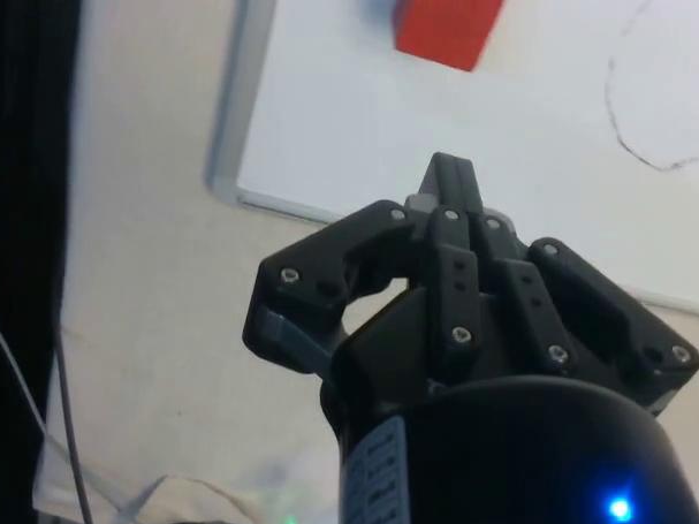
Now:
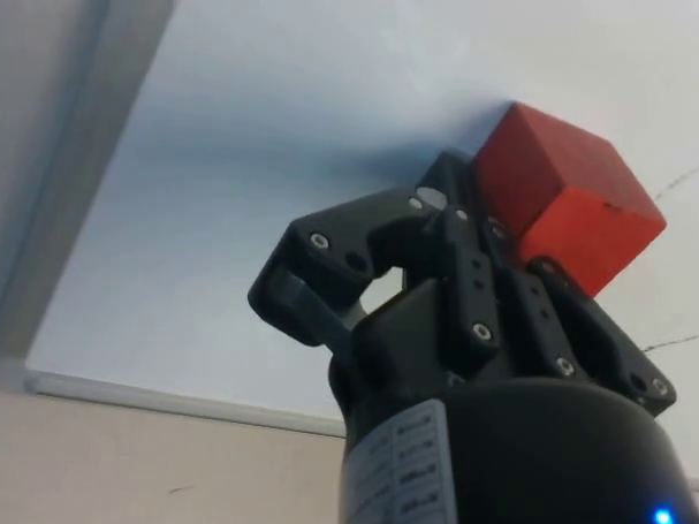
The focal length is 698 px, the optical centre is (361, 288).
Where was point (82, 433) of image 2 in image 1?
[273, 244]
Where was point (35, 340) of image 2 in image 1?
[242, 161]
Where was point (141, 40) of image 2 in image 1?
out of view
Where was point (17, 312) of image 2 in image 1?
[232, 140]
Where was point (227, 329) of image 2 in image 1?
[355, 151]
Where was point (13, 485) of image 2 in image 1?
[233, 289]
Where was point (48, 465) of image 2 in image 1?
[254, 273]
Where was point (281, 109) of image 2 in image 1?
out of view
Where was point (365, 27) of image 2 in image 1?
out of view
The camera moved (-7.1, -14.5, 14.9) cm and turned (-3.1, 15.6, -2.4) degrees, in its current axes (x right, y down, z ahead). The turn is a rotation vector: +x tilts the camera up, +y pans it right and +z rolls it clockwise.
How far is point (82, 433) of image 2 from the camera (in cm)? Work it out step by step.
In image 1: (273, 244)
Lens distortion: small
Without the rotation = (273, 244) rotated by (3.1, -15.6, 2.4) degrees = (70, 193)
Parallax in y = 193 - 433 = -240 px
Pixels from centre = 193 - 288 = -95 px
Depth = (focal length * move down - pixels from centre * move ahead) / parallax = (698 * (-14.5) - (-95) * 14.9) / (-240) = (-10121 - (-1415.5)) / (-240) = -8705.5 / (-240) = 36.3 cm
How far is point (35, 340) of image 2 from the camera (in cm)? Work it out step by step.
In image 1: (242, 161)
Lens distortion: small
Without the rotation = (242, 161) rotated by (3.1, -15.6, 2.4) degrees = (36, 98)
Parallax in y = 98 - 340 = -242 px
Pixels from centre = 98 - 288 = -190 px
Depth = (focal length * move down - pixels from centre * move ahead) / parallax = (698 * (-14.5) - (-190) * 14.9) / (-242) = (-10121 - (-2831)) / (-242) = -7290 / (-242) = 30.1 cm
